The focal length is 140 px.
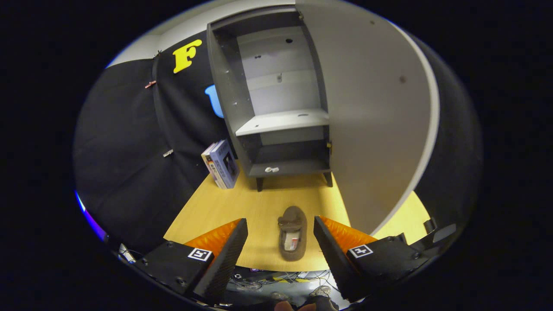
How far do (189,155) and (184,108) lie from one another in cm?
41.4

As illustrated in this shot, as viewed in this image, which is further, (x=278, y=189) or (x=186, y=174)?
(x=186, y=174)

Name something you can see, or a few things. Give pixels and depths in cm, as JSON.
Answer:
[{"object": "dark bottom shelf", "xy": [293, 166], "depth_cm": 57.8}, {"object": "grey shoe cabinet", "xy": [276, 103], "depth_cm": 65.6}, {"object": "brown slipper", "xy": [293, 233], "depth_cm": 39.7}, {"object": "wooden table", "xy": [216, 207], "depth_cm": 58.3}]

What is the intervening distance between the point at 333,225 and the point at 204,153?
0.615 metres

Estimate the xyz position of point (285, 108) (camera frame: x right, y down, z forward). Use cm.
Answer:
(3.0, -30.2, 66.7)

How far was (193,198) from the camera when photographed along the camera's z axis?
657mm

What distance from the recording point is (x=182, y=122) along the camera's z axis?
2.660ft

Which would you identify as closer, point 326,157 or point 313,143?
point 326,157

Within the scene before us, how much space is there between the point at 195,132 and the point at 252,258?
928 millimetres

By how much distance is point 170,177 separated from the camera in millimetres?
851

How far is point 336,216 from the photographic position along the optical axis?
0.437 metres

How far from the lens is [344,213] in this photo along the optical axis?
0.438m

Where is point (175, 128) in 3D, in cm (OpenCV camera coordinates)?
(-78.2, -28.0, 82.3)

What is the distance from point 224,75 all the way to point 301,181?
0.596 meters

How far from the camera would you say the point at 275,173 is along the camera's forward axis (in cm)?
55.8

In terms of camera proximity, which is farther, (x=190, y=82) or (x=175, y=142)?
(x=175, y=142)

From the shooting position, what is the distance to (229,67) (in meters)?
0.403

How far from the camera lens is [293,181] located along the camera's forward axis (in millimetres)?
654
